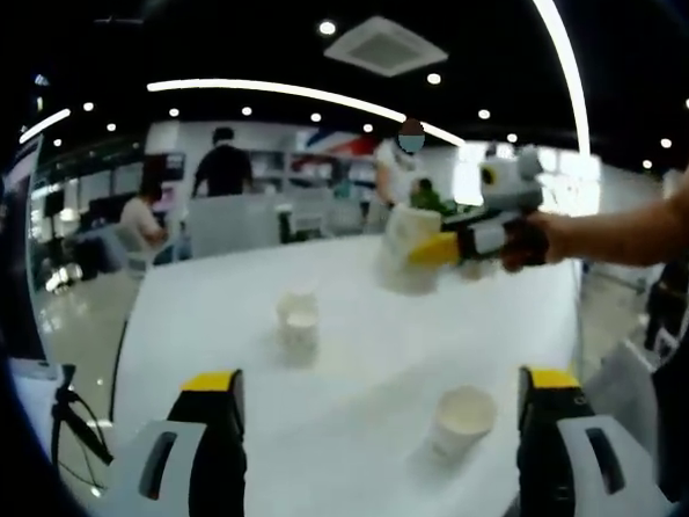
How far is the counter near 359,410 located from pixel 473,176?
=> roughly 20.7 ft
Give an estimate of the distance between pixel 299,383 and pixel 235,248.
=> roughly 2.9 ft
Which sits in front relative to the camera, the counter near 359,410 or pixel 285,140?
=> the counter near 359,410
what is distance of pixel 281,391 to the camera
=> roughly 1.1 ft
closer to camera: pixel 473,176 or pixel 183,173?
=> pixel 183,173
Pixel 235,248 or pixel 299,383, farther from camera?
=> pixel 235,248
